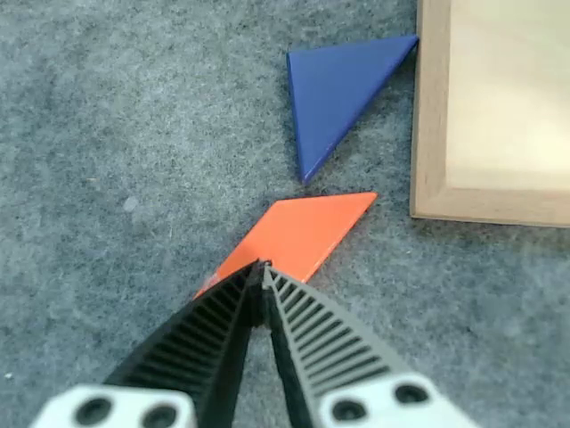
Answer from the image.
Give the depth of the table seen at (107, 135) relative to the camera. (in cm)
The depth is 15 centimetres.

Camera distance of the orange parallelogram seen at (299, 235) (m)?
0.13 metres.

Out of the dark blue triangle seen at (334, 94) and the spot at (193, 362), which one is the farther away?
The dark blue triangle seen at (334, 94), by depth.

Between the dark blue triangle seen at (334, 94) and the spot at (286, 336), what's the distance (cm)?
My estimate is 9 centimetres.

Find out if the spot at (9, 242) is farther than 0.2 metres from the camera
no

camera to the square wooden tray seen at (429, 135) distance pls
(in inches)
Roughly 5 inches from the viewpoint.

